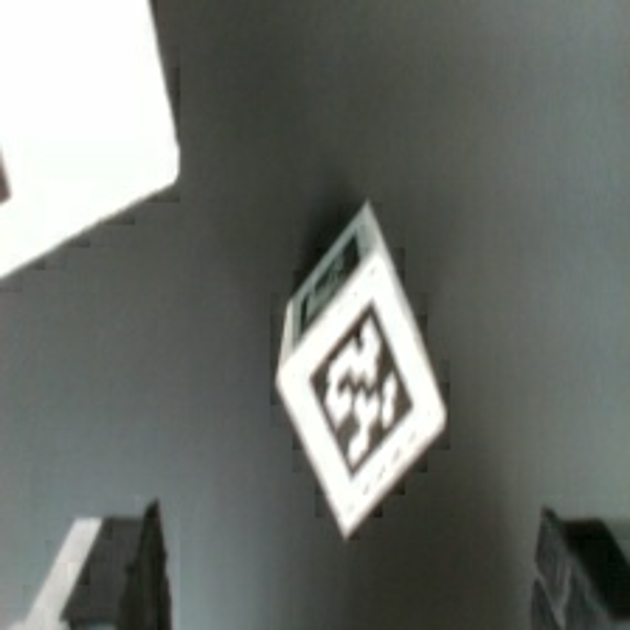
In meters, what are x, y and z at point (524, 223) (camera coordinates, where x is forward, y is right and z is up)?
(0.134, 0.061, 0.015)

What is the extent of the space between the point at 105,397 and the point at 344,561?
0.085 m

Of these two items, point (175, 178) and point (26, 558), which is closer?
point (175, 178)

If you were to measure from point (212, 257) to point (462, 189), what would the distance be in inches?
3.01

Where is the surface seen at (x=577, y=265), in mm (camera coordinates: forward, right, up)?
(136, 78, 8)

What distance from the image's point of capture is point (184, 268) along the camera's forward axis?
0.137 metres

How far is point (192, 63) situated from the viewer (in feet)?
0.417

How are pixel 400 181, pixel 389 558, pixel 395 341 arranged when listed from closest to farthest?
pixel 395 341 → pixel 400 181 → pixel 389 558

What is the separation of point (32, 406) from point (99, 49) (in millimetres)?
70

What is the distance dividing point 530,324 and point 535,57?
45 mm

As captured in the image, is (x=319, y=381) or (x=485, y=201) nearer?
(x=319, y=381)

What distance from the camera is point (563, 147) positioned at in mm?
130

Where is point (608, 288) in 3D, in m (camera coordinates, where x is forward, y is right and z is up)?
(0.137, 0.089, 0.004)

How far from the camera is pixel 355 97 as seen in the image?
128mm

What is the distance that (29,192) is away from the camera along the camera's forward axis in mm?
133

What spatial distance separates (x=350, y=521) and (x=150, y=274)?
0.074 metres

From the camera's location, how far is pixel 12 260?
136 millimetres

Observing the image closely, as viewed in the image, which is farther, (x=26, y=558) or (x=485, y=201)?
(x=26, y=558)

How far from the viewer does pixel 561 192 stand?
0.132 m

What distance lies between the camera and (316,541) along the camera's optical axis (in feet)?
0.503

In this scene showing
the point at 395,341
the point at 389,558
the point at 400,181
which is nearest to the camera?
the point at 395,341

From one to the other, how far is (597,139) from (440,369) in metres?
0.059

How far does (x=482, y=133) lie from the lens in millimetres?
129
